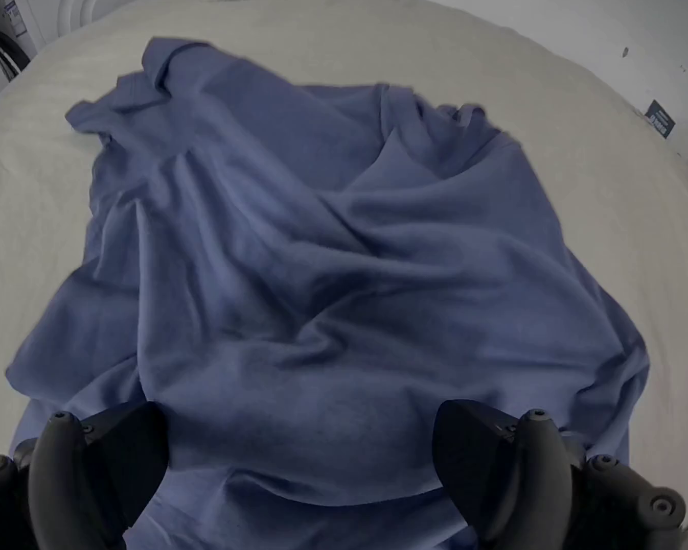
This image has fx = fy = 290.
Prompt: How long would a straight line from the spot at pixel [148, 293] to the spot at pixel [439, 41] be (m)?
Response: About 0.45 m apart.

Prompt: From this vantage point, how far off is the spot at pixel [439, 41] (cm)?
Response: Estimated at 31 cm.

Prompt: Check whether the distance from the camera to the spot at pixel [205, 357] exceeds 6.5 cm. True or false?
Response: True.

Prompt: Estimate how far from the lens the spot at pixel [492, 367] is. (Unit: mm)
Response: Looks like 120 mm.

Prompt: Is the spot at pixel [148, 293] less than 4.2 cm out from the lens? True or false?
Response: False.

